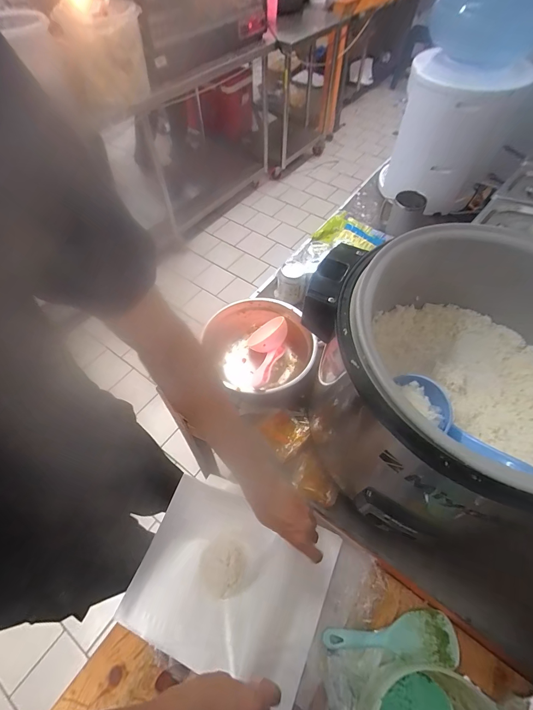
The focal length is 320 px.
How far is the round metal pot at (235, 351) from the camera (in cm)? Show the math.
Edge pixels: (201, 343), (316, 343)
Real size ≈ 24.5 cm
Size in pixels = 316 − 201 = 115 px
Distance = focal length × real size / size in pixels = 320 × 24.5 / 115 = 68.2 cm
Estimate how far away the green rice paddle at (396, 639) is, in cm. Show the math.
Edge pixels: (324, 631), (459, 652)
Real size ≈ 20.8 cm
Size in pixels = √((459 − 324)² + (652 − 631)²) = 137 px
Distance = focal length × real size / size in pixels = 320 × 20.8 / 137 = 48.6 cm
